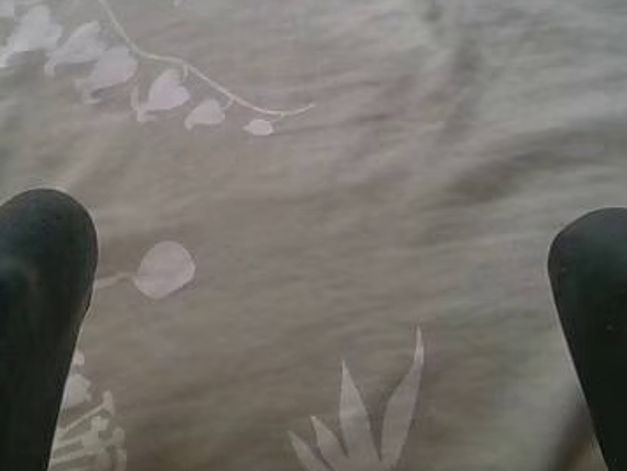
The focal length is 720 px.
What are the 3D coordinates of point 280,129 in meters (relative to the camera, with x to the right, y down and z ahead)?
(-0.013, -0.041, 0.269)

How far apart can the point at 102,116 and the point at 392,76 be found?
115 millimetres

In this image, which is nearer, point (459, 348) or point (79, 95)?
point (459, 348)

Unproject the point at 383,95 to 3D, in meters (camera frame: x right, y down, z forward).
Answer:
(0.026, -0.053, 0.271)

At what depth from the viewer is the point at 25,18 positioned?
0.299 meters

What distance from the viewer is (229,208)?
257 millimetres

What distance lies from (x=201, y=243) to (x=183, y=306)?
24 mm

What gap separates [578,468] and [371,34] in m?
0.173

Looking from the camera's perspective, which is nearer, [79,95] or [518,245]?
[518,245]

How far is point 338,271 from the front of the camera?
248mm

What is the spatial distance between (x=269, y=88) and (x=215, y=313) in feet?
0.301

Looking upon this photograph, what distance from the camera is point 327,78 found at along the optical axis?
0.906ft

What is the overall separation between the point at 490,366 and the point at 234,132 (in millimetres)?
125

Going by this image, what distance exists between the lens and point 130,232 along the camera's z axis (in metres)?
0.256

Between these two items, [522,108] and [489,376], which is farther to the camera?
[522,108]

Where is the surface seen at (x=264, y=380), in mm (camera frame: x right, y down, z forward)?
(-17, 48, 238)

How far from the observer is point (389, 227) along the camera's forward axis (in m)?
0.252

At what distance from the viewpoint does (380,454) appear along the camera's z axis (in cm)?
23.6

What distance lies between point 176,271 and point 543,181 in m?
0.134

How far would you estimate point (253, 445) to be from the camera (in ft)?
0.771

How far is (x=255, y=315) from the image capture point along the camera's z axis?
243 mm
